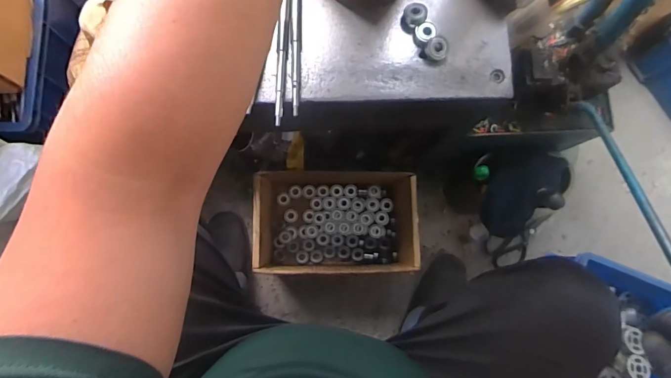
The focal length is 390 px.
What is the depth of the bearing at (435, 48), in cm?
51.6
